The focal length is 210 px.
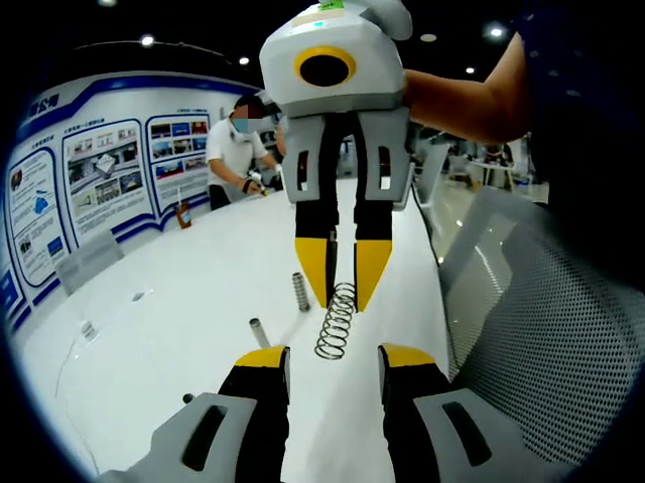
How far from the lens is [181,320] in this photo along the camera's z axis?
27.6cm

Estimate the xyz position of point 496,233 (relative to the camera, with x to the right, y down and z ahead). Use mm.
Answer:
(229, -19, 228)

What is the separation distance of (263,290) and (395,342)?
9.00 inches

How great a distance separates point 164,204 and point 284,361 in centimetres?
246.9

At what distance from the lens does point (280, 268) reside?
1.348 ft

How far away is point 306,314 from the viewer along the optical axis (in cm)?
28.2

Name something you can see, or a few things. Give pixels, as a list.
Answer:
- grey mesh chair (544,333)

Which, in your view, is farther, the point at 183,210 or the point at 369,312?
the point at 183,210

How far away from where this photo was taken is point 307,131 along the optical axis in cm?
12.0

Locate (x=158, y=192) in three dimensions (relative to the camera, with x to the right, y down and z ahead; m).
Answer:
(-1.790, -0.576, 1.659)

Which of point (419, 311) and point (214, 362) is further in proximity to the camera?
point (419, 311)

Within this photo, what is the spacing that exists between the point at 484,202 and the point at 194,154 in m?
2.764

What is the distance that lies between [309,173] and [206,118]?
295.9cm

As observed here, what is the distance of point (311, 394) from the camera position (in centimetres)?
16.9

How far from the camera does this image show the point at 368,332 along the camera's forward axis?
0.239 meters

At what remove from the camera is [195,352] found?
21.6 cm

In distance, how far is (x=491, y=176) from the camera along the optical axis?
3.823 meters

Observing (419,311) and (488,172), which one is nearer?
(419,311)
